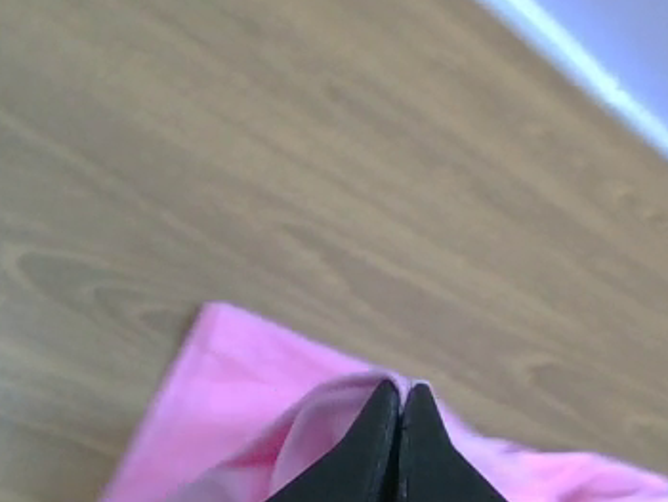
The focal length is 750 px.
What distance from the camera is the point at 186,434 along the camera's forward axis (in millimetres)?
357

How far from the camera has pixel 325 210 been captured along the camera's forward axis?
1.401 ft

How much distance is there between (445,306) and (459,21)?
20.2 centimetres

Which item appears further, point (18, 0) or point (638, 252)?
point (638, 252)

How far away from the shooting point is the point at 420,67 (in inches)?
19.23

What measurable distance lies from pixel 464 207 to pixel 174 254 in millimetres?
192

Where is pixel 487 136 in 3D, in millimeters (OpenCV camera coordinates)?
(104, -77, 504)

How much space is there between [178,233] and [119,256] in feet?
0.102

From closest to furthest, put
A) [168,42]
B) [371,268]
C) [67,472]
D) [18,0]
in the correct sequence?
[67,472]
[18,0]
[168,42]
[371,268]

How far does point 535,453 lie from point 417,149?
20.7cm

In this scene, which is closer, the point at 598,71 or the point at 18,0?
the point at 18,0

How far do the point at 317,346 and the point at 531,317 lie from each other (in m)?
0.163

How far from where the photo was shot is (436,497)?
0.086m

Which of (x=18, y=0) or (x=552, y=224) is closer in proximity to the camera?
(x=18, y=0)

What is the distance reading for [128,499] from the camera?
1.103 ft

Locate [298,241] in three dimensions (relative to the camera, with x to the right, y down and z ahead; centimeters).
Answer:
(-1.8, -0.5, 41.4)

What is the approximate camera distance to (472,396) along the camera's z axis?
17.57 inches

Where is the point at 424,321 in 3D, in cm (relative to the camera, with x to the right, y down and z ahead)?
(5.4, 4.2, 44.3)

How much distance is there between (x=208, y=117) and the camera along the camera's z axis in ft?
1.336

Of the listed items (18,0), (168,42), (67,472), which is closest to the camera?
(67,472)

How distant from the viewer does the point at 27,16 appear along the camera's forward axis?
1.228 feet

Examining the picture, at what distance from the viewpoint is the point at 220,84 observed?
0.415m

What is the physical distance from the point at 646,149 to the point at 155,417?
1.459ft
